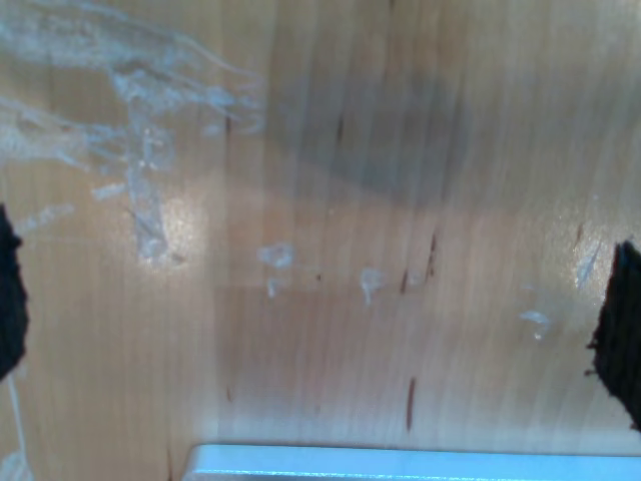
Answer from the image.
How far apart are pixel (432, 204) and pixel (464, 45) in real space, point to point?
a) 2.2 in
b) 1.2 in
b
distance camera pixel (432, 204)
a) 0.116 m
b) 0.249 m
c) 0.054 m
a
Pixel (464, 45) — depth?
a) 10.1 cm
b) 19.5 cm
a
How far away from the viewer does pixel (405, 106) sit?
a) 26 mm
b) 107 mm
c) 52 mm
b
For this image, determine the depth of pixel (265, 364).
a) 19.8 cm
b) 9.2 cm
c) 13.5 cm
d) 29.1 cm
c
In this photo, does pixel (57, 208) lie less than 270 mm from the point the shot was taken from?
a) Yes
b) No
a
